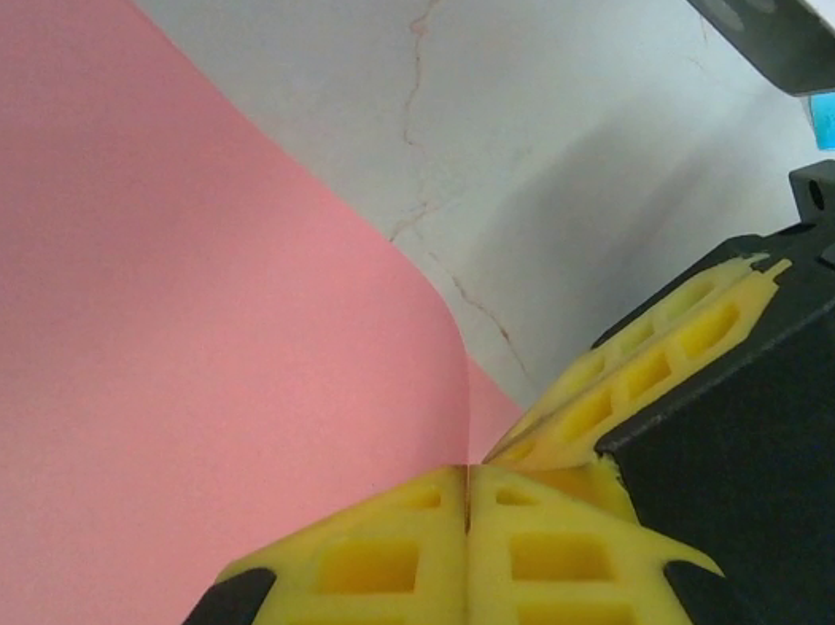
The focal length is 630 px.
To bring the jaws onto the paper located at (198, 361) vertically in the wrist view, the gripper should travel 0.5cm up.
The paper located at (198, 361) appears at a camera distance of 11.8cm.
Compared with the jaws, the paper located at (198, 361) is off to the left.
